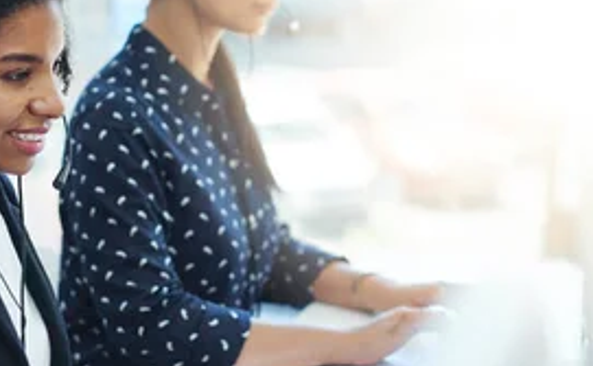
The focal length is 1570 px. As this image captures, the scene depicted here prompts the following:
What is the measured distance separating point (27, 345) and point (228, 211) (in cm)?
58

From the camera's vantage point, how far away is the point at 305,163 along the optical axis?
376 cm

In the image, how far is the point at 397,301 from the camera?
86.3 inches

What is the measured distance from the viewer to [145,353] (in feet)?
6.31

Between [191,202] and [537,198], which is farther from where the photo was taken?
[537,198]

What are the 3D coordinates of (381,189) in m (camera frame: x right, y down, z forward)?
(0.21, 0.02, 3.92)

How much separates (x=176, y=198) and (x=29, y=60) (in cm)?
51

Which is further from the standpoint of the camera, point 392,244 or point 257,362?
point 392,244

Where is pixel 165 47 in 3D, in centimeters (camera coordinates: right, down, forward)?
(-18, -18, 211)

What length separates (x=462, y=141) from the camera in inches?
152

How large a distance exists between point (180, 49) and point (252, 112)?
0.19 metres

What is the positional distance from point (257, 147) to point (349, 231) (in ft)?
5.23

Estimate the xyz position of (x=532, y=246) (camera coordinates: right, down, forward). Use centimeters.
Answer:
(57, 15, 387)

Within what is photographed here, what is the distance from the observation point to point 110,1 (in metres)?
3.39

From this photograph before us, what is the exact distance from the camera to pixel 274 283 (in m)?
2.30

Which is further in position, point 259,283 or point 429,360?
point 259,283

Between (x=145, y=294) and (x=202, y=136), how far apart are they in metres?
0.29

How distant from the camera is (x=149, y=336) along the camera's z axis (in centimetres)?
190

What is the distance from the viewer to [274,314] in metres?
2.26

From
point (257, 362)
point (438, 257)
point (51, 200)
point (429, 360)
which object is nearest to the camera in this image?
point (429, 360)

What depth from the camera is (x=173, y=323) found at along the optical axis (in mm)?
1889

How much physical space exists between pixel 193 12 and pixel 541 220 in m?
1.80

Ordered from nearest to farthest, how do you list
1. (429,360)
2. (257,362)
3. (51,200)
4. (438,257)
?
(429,360) → (257,362) → (438,257) → (51,200)
